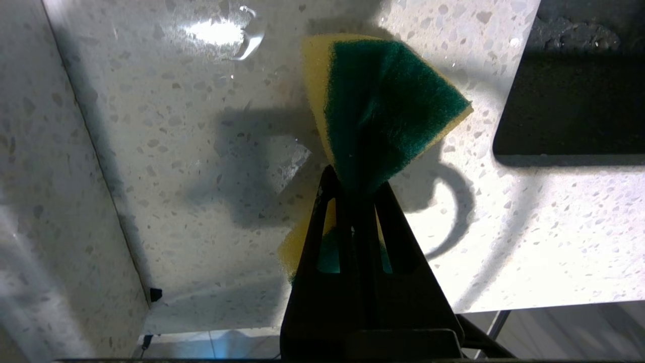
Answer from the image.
### Which is closer to where the photo was taken from, the spot at pixel x=326, y=26 or the spot at pixel x=562, y=329?
the spot at pixel x=326, y=26

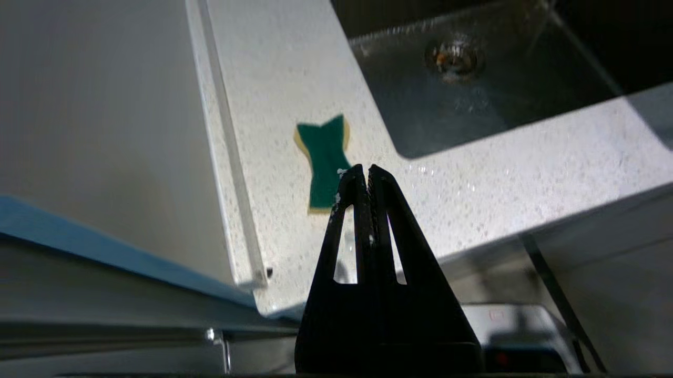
### Which is closer to where the photo was taken from, the spot at pixel x=387, y=161 or the spot at pixel x=606, y=361?
the spot at pixel x=387, y=161

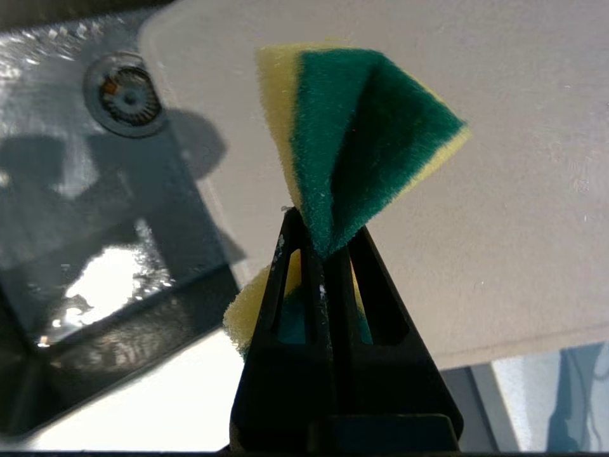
### Which is closer to where the photo was taken from, the spot at pixel x=52, y=230 or the spot at pixel x=172, y=157?
the spot at pixel x=52, y=230

